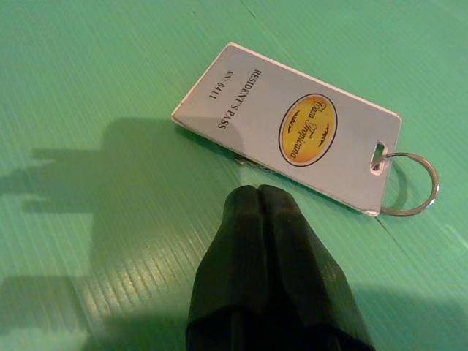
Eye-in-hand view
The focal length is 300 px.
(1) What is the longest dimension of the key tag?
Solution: roughly 4.0 in
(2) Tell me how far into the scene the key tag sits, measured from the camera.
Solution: roughly 4.4 in
